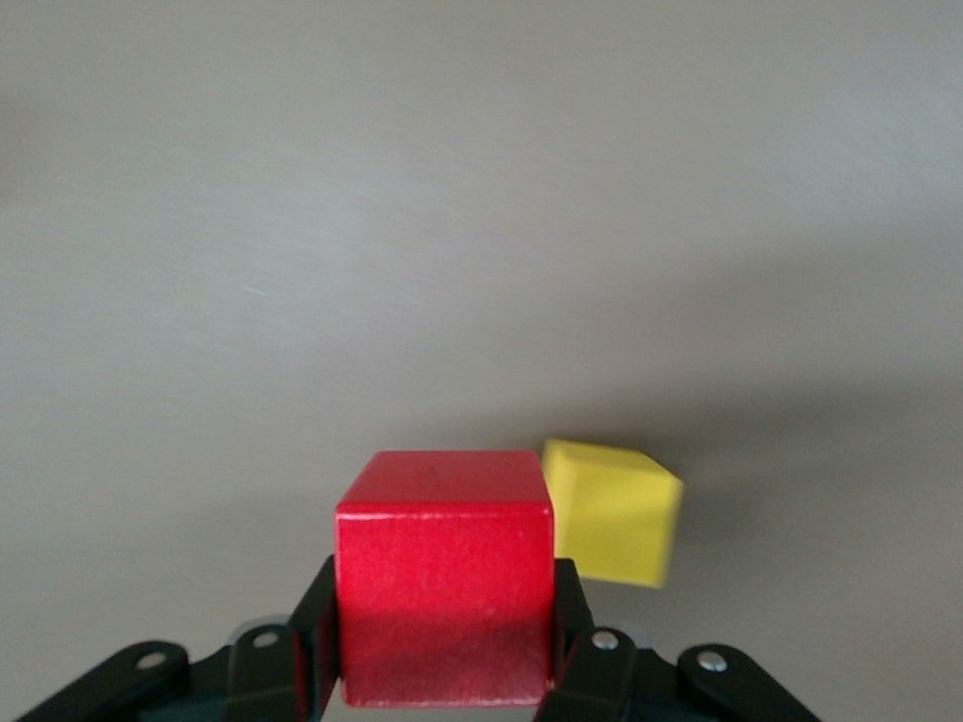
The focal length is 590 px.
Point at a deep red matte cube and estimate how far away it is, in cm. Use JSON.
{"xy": [443, 545], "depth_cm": 13.1}
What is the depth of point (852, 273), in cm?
29.1
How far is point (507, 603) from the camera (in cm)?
13.2
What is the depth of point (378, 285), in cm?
28.7
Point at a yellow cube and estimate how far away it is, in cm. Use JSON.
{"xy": [617, 500], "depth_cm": 24.4}
